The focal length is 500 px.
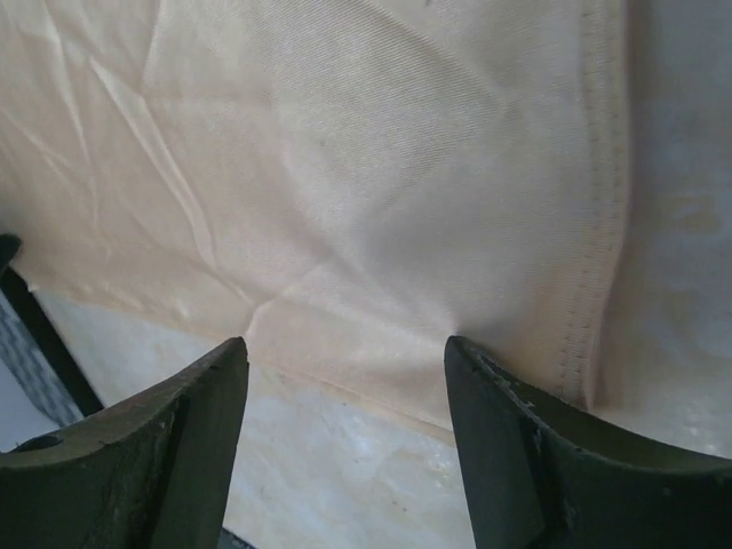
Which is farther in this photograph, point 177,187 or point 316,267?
point 177,187

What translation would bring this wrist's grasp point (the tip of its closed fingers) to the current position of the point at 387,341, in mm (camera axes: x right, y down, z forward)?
(13, 2, 22)

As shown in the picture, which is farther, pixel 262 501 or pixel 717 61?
pixel 262 501

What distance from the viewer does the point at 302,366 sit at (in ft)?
0.708

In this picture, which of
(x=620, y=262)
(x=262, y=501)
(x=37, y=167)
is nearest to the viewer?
(x=620, y=262)

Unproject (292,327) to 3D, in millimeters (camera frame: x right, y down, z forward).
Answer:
(-31, 22, 206)

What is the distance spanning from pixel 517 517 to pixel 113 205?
9.70 inches

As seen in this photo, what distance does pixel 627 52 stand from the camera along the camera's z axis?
3.48 inches

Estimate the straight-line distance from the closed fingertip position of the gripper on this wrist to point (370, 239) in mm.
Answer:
33

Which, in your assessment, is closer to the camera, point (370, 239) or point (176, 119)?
point (370, 239)

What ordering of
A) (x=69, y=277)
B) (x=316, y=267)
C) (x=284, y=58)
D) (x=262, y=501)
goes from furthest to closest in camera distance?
(x=69, y=277) → (x=262, y=501) → (x=316, y=267) → (x=284, y=58)

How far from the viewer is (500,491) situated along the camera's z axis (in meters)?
0.096

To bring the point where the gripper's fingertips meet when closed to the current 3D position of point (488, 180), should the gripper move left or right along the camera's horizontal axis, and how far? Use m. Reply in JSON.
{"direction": "right", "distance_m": 0.035}

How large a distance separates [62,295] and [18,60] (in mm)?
225

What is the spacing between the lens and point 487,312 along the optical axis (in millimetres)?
137

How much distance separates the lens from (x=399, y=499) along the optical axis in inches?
8.64

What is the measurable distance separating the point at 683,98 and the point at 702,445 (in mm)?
81

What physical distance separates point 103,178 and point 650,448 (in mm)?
260

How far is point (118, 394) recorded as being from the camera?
1.504ft

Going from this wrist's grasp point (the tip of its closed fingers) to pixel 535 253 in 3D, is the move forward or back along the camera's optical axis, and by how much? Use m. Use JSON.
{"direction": "back", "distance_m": 0.030}

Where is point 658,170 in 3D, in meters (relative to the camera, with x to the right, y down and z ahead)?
(0.056, -0.020, 0.094)

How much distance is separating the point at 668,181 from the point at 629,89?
0.062 ft

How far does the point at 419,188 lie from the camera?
0.430 feet

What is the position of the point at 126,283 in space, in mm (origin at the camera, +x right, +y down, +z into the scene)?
(-147, 5, 301)

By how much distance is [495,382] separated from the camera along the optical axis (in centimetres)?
10.5

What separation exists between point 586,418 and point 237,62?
13.5 cm

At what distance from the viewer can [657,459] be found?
0.210ft
